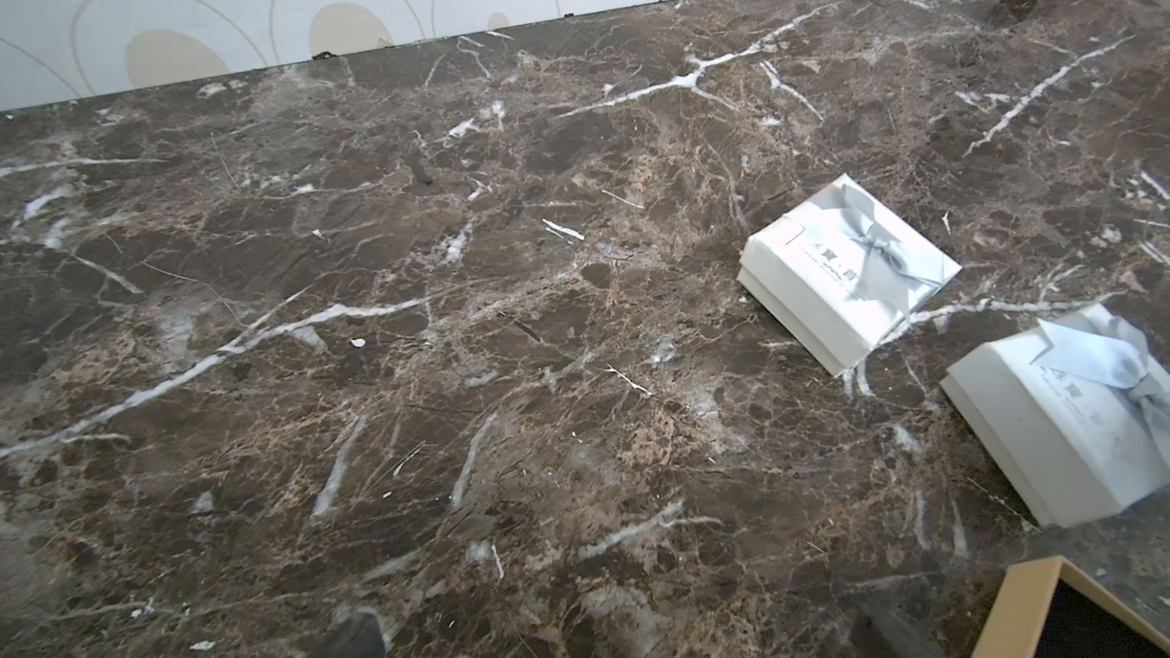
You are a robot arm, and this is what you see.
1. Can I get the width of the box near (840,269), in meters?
~0.075 m
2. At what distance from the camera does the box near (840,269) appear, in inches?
~8.6 in
